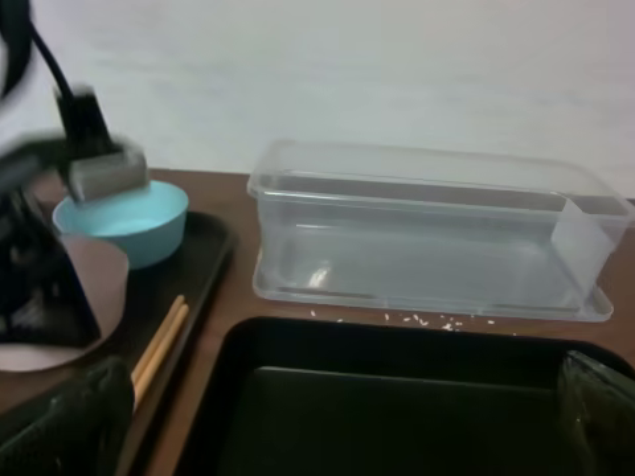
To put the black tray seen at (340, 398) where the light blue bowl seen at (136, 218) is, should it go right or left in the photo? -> left
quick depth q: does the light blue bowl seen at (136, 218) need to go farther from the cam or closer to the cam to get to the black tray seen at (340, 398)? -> closer
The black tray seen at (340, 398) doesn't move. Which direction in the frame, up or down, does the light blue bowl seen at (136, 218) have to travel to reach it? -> down
